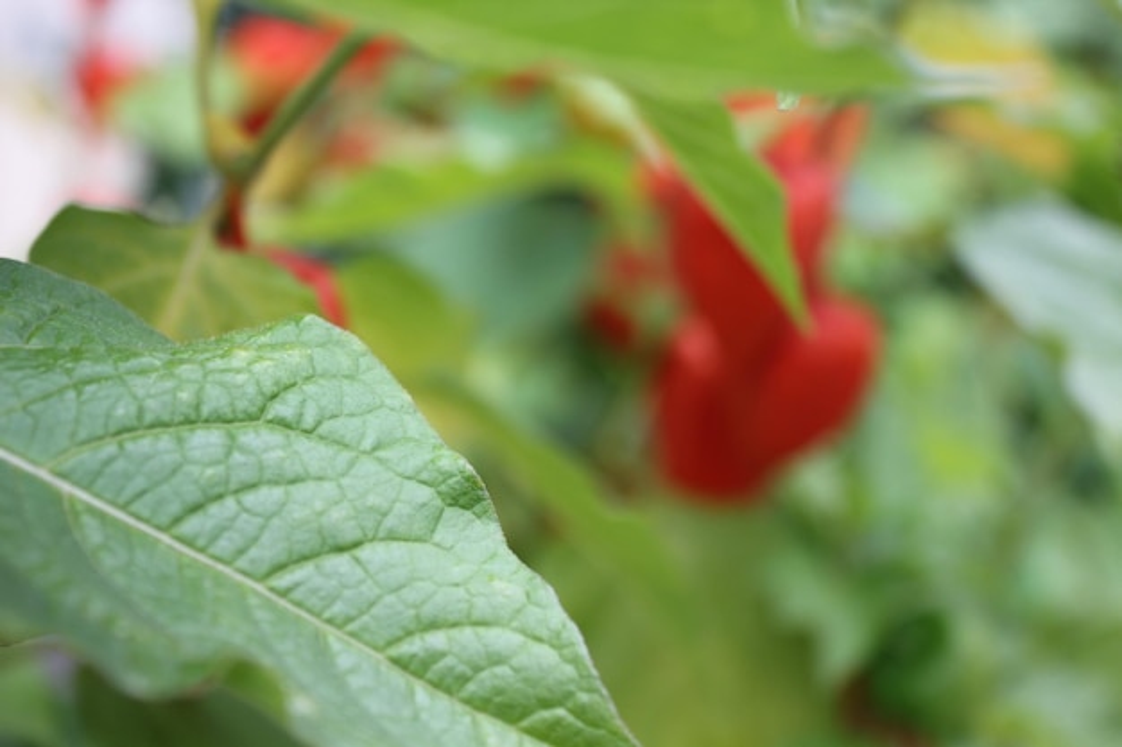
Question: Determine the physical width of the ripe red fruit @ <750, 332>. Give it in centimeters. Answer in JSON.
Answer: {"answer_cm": 4.3}

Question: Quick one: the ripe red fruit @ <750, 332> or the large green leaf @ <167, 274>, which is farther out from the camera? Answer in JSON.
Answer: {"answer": "ripe red fruit"}

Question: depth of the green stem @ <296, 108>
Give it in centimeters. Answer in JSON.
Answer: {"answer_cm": 37.6}

